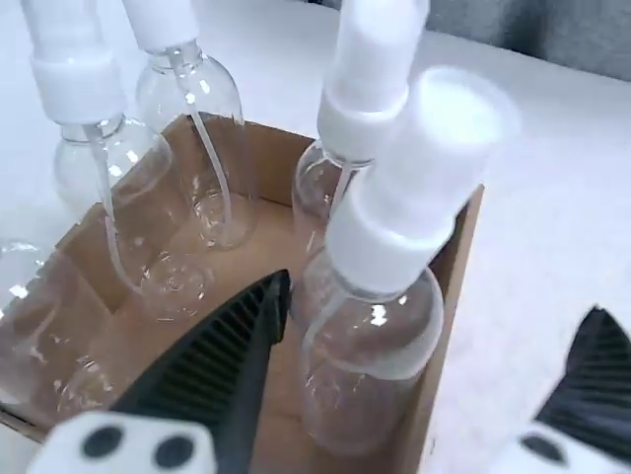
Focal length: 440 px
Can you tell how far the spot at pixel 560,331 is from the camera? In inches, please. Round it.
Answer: 10 in.
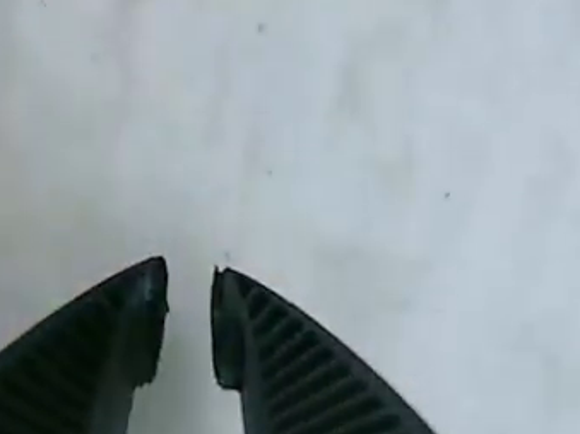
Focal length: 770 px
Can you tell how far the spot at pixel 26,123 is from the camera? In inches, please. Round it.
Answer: 6 in.
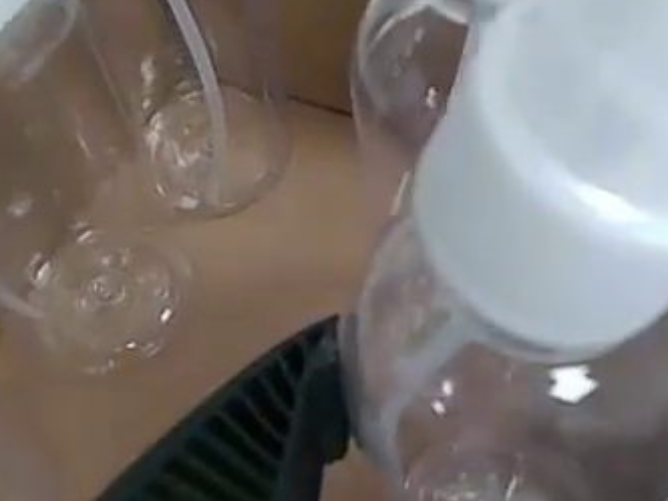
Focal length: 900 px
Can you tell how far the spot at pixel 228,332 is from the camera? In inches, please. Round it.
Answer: 10 in.
